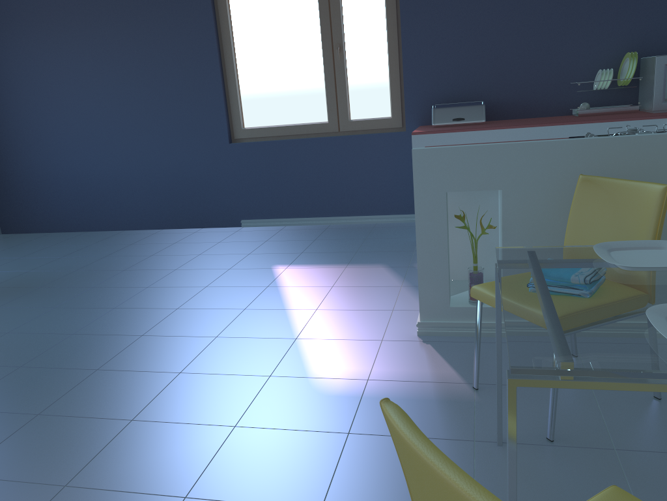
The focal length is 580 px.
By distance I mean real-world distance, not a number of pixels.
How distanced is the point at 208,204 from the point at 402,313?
2.74m

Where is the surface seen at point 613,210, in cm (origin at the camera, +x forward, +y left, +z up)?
(187, -91, 13)

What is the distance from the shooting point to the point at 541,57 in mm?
4099

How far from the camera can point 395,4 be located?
4265mm

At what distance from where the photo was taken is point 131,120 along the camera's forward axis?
16.3 feet

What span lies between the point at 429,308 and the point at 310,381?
626 millimetres

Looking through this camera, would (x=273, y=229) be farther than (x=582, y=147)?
Yes

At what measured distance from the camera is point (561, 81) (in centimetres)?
411

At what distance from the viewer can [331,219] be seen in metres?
4.77

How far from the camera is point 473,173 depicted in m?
2.28

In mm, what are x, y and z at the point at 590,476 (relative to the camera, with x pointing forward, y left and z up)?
(1543, -686, -603)

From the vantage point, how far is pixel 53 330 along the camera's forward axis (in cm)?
295

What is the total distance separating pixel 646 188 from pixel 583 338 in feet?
3.21

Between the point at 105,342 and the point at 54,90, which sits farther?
the point at 54,90

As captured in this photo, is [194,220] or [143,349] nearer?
[143,349]

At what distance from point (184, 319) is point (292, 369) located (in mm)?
875

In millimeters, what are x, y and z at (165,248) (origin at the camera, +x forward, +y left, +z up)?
(4483, 1302, 18)

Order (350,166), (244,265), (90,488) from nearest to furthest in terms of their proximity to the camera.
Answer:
1. (90,488)
2. (244,265)
3. (350,166)

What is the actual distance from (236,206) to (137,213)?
0.96 metres

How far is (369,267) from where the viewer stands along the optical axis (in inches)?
139

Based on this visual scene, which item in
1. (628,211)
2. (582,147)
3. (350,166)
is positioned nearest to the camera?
(628,211)

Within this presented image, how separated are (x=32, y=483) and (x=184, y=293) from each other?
1680 mm

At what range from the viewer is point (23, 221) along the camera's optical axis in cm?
550
